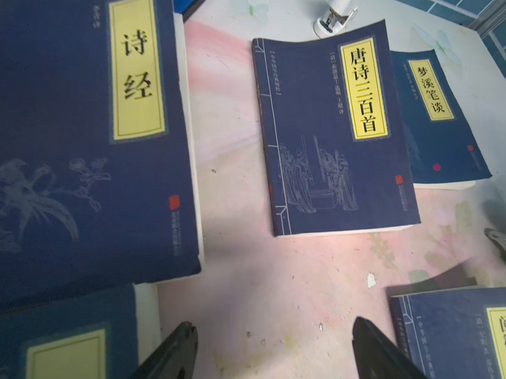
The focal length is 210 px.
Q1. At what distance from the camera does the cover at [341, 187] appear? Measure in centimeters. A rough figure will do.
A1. 18 centimeters.

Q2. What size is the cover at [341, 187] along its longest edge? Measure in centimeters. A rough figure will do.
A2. I'd put the cover at [341, 187] at 18 centimeters.

